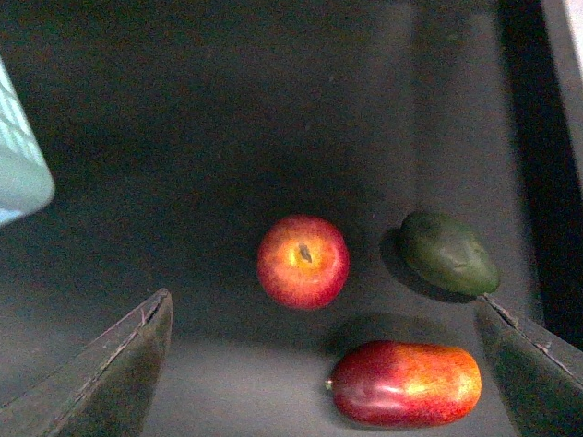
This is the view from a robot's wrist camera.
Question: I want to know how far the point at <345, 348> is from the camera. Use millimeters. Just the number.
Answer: 290

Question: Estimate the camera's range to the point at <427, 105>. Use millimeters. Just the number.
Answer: 387

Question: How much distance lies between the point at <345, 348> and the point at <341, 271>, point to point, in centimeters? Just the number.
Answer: 7.1

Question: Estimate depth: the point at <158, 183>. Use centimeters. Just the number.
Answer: 33.1

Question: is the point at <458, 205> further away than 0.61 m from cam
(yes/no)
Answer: No.

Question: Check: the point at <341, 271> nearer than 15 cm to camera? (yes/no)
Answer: No.

